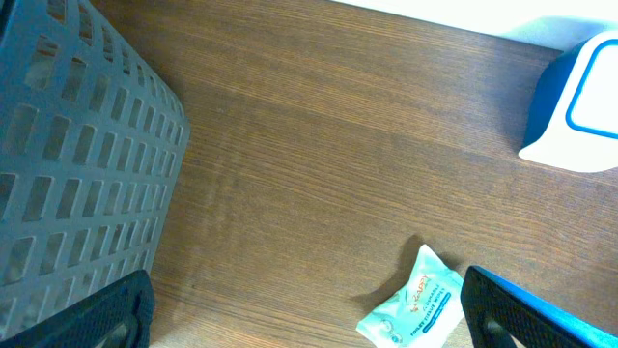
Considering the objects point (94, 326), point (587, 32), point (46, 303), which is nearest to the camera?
point (94, 326)

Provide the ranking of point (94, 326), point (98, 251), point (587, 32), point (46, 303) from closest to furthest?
1. point (94, 326)
2. point (46, 303)
3. point (98, 251)
4. point (587, 32)

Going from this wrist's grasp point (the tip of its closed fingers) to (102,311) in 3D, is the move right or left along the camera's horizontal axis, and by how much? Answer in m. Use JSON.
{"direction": "left", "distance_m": 0.047}

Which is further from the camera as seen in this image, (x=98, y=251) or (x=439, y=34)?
(x=439, y=34)

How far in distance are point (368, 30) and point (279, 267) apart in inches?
12.50

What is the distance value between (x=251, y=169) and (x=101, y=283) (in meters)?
0.192

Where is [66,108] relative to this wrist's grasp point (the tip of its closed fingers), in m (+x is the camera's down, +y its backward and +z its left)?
(-0.074, -0.091, 0.146)

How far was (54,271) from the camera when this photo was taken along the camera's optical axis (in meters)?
0.210

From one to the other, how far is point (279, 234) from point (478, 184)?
247mm

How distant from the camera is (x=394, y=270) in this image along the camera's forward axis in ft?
1.219

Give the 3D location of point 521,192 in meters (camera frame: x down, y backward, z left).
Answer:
(0.020, -0.371, -0.253)

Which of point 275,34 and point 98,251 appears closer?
point 98,251

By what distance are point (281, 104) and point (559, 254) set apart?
37.6cm

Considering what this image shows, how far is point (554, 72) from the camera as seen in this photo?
338 millimetres

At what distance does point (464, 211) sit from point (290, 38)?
30.7 centimetres

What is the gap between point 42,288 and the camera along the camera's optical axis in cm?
20.2

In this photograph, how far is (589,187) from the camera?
0.367 metres

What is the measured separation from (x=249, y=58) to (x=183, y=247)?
25.5 cm

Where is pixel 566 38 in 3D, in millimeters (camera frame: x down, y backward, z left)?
(-158, -357, -295)

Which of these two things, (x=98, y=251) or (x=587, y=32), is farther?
(x=587, y=32)

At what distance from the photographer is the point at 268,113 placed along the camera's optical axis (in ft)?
1.305

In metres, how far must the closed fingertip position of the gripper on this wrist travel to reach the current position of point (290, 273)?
0.296

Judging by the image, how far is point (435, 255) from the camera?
35.7cm

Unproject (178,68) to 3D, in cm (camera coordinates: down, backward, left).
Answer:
(-14.2, -41.1, 17.4)

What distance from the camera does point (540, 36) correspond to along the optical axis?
14.37 inches

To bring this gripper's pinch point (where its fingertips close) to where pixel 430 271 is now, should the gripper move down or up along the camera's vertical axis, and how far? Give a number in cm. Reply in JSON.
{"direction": "down", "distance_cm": 7.2}

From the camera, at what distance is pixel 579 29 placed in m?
0.340
